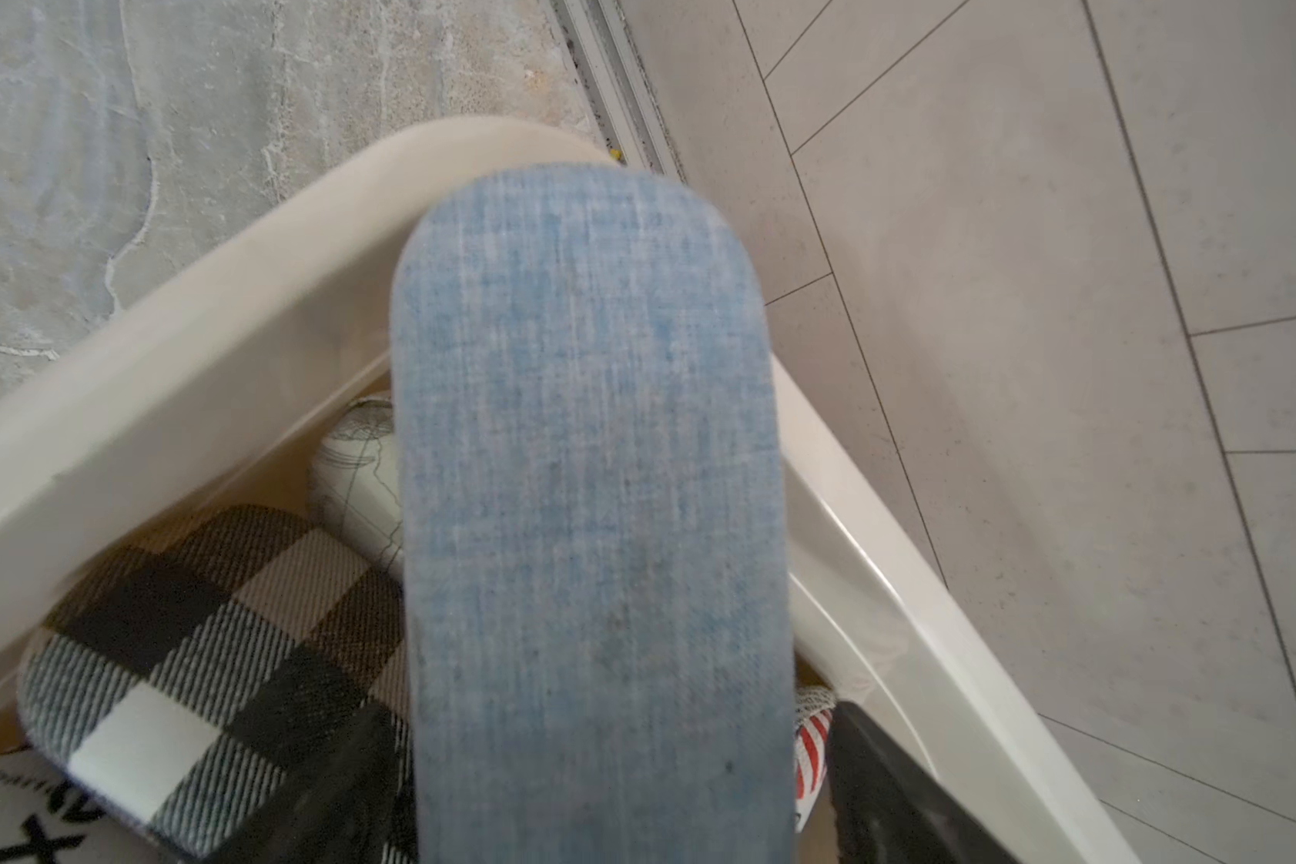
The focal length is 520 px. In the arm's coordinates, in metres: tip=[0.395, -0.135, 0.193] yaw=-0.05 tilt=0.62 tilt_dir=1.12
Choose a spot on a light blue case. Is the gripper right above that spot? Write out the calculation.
Light blue case: at (588, 500)
Where the gripper would land: (511, 570)
Offset right in the image ≈ -0.011 m, after correcting for the viewing angle (in raw pixels, the point is right of the landing spot)
Offset up in the image ≈ 0.040 m
Image right, in the arm's axes = (cos(yaw), sin(yaw)) = (cos(-0.05), sin(-0.05)) = (0.999, -0.050)
Image up, in the arm's axes = (-sin(yaw), cos(yaw)) = (0.050, 0.999)
Move = offset right × image right + offset up × image up = -0.011 × (0.999, -0.050) + 0.040 × (0.050, 0.999) = (-0.009, 0.041) m
Target = tip + move = (0.395, -0.135) + (-0.009, 0.041) = (0.386, -0.094) m
Distance to move = √((-0.009)² + 0.041²) = 0.042 m
Lined up (within 0.02 m)? 0.042 ≥ 0.02, so no
